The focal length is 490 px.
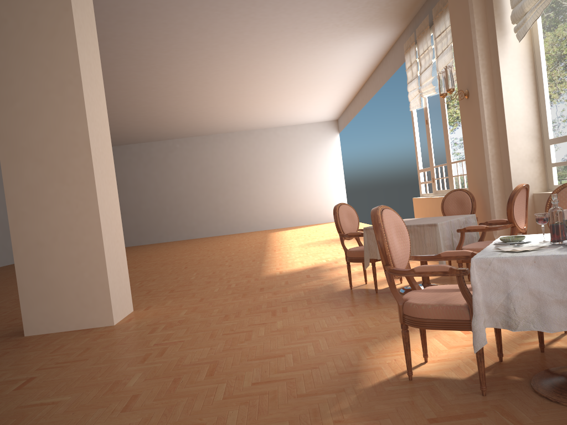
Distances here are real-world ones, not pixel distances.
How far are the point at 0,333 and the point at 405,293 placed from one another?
4.18 metres

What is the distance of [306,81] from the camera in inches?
491

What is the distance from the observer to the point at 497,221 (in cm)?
446

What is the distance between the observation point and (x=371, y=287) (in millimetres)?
5229

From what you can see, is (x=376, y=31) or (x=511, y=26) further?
(x=376, y=31)

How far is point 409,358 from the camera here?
2574mm

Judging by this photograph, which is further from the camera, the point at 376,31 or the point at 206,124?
the point at 206,124

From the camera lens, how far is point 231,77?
1124 cm

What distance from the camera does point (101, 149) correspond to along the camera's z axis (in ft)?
16.8

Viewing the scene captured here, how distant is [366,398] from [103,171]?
3775mm

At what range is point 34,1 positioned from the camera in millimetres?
4766

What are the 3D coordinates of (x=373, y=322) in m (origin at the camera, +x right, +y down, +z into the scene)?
(0.70, 0.81, 3.81)

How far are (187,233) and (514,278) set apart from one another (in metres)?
18.1

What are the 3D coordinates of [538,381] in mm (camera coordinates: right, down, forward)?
(1221, 779, 2352)

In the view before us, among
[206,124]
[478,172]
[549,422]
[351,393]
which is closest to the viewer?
[549,422]

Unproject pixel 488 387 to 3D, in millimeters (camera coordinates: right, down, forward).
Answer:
(996, 822, 2384)

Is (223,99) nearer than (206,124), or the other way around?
(223,99)

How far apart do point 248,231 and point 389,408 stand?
1734 cm

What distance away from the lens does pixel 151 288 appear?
712 cm

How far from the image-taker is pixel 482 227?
408 cm

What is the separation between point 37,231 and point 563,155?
16.8 feet

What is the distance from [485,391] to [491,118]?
3585mm

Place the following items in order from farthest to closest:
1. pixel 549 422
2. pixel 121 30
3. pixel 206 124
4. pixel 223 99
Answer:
pixel 206 124, pixel 223 99, pixel 121 30, pixel 549 422
